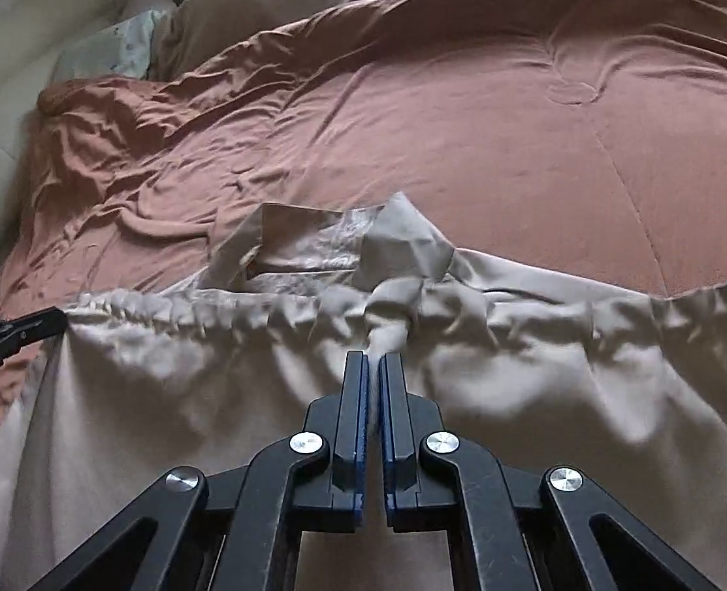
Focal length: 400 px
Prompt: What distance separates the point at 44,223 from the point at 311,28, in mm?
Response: 647 millimeters.

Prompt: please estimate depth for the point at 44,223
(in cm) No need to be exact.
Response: 66 centimeters.

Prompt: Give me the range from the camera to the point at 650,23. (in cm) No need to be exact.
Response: 37 centimeters.

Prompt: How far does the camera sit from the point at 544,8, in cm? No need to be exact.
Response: 44 centimeters.

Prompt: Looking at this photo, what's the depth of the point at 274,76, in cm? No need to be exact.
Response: 61 centimeters.

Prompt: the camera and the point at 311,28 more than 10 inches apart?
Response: Yes.

